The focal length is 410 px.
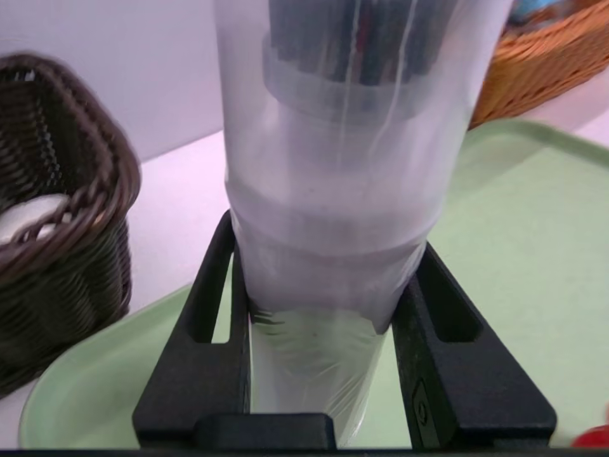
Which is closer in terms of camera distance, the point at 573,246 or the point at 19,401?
the point at 19,401

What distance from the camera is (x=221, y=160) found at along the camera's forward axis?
1.114 ft

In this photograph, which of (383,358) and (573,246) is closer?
(383,358)

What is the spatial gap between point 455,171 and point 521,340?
13.5 centimetres

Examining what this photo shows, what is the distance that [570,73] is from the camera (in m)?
0.35

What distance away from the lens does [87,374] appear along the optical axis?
0.637 feet

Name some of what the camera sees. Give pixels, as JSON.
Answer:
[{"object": "spray bottle", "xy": [330, 190]}]

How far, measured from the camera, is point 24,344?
0.17 metres

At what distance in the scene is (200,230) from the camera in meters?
0.28

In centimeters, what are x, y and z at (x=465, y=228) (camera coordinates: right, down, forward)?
(9.8, 0.0, 25.8)

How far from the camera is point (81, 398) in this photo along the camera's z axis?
7.37 inches

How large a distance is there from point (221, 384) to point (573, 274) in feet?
0.74

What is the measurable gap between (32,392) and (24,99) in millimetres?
185

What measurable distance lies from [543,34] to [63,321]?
30.4cm

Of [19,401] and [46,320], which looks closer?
[46,320]

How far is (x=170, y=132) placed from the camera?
34.6cm

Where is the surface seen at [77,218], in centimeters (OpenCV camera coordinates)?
(-8.0, -0.4, 13.8)

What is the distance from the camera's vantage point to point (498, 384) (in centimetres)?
7.0
